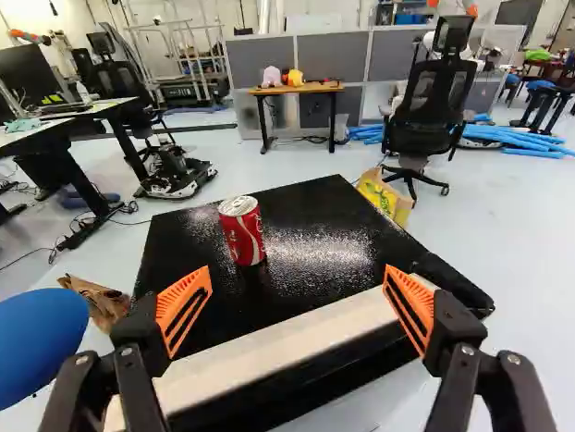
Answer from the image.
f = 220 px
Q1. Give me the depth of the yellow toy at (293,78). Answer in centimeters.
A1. about 239.8cm

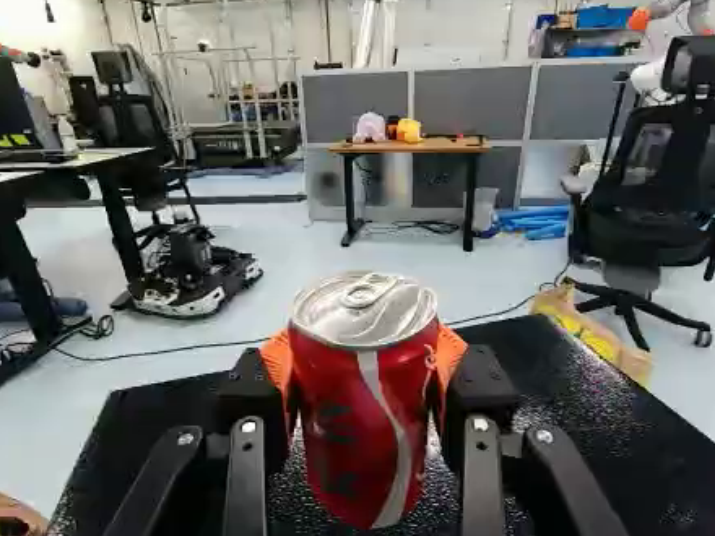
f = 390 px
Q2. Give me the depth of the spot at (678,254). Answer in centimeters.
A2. about 154.0cm

